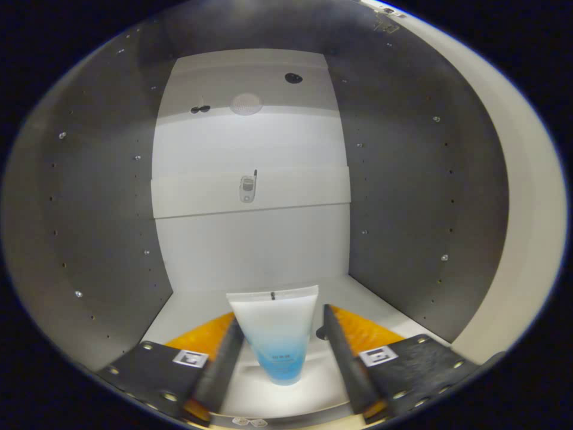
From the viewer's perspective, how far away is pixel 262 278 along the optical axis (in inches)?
13.35

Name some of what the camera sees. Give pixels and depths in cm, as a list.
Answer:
- back wall (253, 251): 32.9 cm
- cabinet floor (360, 295): 29.2 cm
- white ledge (295, 191): 33.2 cm
- tube (277, 337): 9.6 cm

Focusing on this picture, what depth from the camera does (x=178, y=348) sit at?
0.214ft

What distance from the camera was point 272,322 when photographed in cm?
9.5

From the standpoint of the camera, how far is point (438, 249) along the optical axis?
6.26 inches

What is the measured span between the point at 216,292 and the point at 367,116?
1.461 ft

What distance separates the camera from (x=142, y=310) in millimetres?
182

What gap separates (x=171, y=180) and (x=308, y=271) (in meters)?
0.322

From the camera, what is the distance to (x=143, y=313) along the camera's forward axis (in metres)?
0.179

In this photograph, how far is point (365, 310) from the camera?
0.247 meters

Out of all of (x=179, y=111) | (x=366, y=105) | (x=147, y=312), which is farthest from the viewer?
(x=179, y=111)

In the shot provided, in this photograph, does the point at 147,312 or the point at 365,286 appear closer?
the point at 147,312

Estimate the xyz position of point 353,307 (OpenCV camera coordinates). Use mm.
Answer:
(108, 167, 260)

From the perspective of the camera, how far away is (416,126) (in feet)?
0.537

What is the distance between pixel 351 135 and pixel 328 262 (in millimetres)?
281

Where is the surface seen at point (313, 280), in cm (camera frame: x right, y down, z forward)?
(5.4, 15.0, 36.1)

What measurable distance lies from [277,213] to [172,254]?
214 millimetres

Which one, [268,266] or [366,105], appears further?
[268,266]
